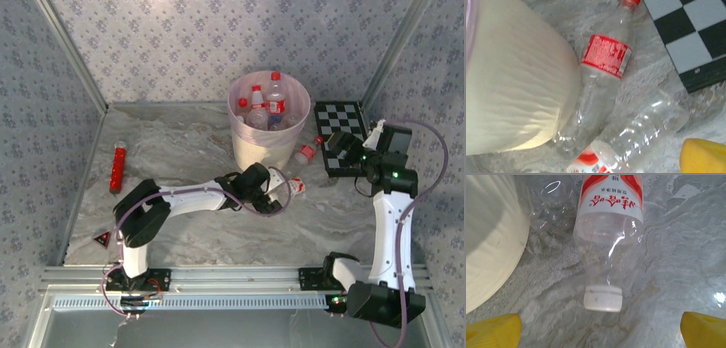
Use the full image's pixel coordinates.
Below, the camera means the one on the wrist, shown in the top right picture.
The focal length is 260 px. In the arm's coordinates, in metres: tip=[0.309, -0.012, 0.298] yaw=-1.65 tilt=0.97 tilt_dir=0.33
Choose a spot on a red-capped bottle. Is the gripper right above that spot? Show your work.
Red-capped bottle: at (603, 61)
Spot straight below the gripper: (682, 161)
Error right in the picture ≈ -0.066 m
Error up in the picture ≈ 0.127 m
Picture right, in the arm's axes = (cos(yaw), sin(yaw)) = (cos(-1.65), sin(-1.65)) = (-0.079, -0.997)
Picture up, in the arm's axes = (-sin(yaw), cos(yaw)) = (0.997, -0.079)
Move = error right × picture right + error up × picture up = -0.066 × (-0.079, -0.997) + 0.127 × (0.997, -0.079) = (0.132, 0.056) m
Goal = tip + move = (0.309, -0.012) + (0.132, 0.056) = (0.441, 0.044) m
Length of the move = √(0.132² + 0.056²) = 0.143 m
Lined up (within 0.02 m)? 0.143 ≥ 0.02, so no
